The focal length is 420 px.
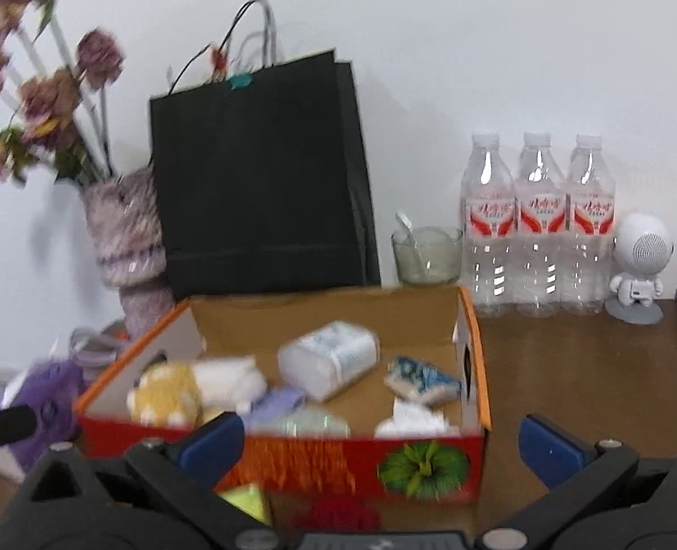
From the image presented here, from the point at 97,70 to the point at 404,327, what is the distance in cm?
45.6

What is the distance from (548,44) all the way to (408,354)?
41.3 centimetres

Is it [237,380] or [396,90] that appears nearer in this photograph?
[237,380]

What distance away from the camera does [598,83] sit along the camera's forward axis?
41.1 centimetres

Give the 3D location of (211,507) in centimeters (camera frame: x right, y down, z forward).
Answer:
(-2.3, 3.9, 6.2)

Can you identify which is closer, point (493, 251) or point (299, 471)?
point (299, 471)

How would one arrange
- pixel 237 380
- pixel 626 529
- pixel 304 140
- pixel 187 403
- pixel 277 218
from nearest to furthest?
pixel 626 529 → pixel 187 403 → pixel 237 380 → pixel 304 140 → pixel 277 218

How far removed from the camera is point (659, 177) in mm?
426

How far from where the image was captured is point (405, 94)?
1.582 ft

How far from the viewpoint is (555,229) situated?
1.438ft

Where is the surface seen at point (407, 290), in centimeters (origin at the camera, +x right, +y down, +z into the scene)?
(7.2, 1.5, 43.7)

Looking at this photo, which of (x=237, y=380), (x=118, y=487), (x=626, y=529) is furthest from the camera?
(x=237, y=380)

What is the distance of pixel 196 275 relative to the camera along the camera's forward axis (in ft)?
1.646

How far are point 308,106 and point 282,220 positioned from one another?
0.126 meters

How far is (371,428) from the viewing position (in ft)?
1.113

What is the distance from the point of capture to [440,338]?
44.9cm

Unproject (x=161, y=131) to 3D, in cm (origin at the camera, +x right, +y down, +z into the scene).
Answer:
(-21.6, -17.5, 45.9)

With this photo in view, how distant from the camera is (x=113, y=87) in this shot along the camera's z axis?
0.563m

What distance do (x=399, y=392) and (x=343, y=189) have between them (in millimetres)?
204

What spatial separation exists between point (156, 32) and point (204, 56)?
4.40 inches

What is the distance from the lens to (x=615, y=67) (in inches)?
15.61

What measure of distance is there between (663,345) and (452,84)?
1.305 ft

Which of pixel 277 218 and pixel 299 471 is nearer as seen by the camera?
pixel 299 471
